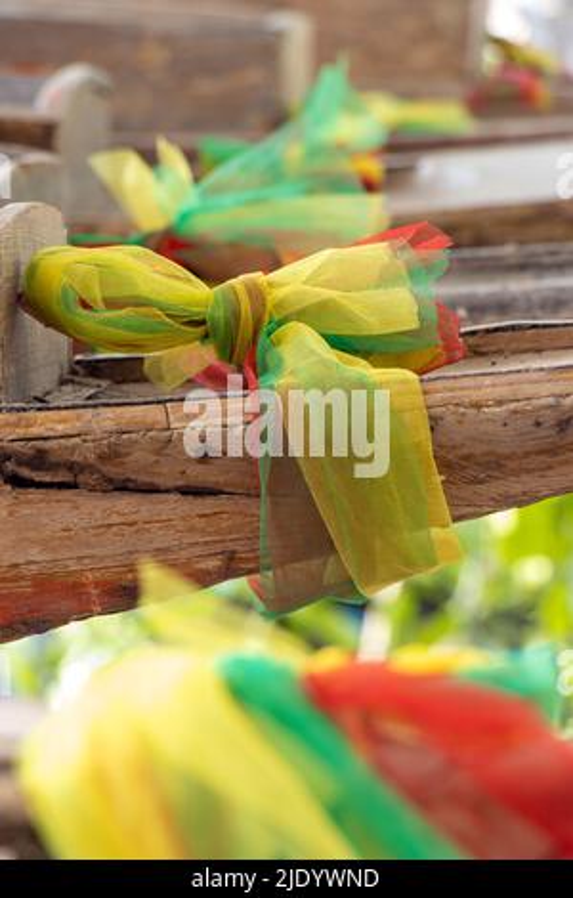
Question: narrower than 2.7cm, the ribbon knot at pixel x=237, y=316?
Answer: nope

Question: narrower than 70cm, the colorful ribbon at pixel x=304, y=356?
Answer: yep

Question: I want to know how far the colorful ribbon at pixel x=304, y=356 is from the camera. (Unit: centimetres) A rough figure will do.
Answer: Somewhere near 176cm.

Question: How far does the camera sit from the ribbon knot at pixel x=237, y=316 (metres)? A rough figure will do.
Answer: The ribbon knot at pixel x=237, y=316 sits about 1.79m away.

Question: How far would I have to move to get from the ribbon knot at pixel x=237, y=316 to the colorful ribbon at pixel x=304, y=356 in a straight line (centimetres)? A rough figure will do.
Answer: About 7cm.

